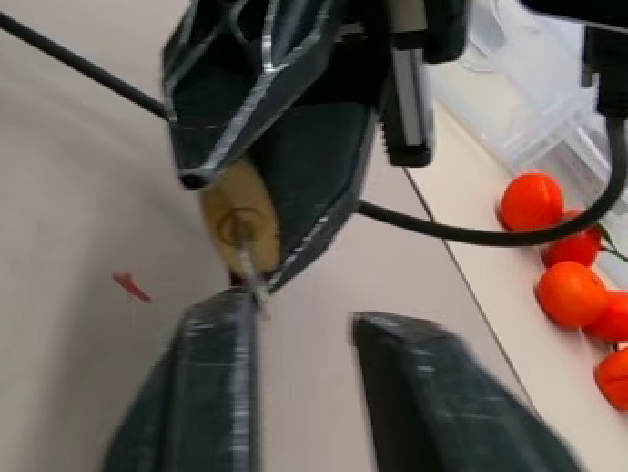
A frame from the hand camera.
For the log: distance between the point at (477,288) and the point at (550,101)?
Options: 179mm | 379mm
179mm
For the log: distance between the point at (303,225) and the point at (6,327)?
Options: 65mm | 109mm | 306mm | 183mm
109mm
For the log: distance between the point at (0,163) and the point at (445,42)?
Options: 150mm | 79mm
150mm
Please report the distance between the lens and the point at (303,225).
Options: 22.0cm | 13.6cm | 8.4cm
13.6cm
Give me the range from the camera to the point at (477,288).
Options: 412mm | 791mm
412mm
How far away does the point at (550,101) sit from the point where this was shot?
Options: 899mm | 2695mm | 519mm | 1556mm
519mm
